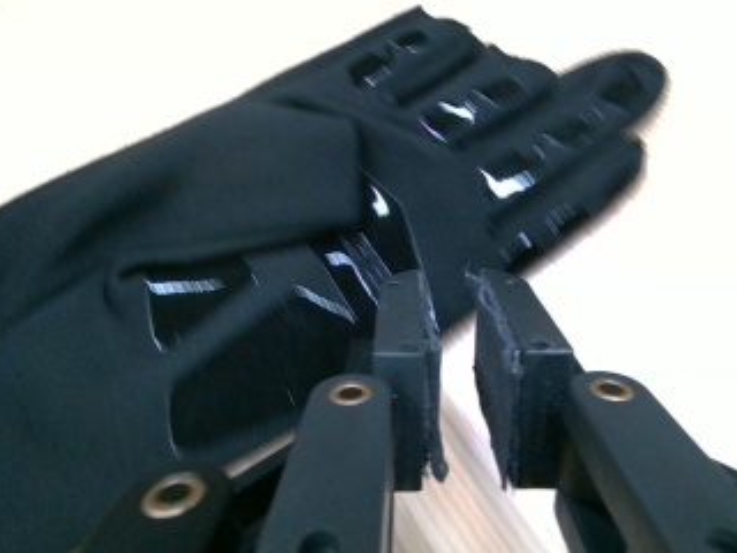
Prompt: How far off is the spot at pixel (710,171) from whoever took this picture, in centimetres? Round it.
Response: 15 centimetres

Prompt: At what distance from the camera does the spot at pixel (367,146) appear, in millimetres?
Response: 153 millimetres

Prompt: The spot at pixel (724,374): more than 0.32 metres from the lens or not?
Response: no

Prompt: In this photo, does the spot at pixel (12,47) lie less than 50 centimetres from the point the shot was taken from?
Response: yes

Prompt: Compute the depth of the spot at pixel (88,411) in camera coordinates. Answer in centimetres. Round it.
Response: 10 centimetres

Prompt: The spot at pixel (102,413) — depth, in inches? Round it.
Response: 4 inches

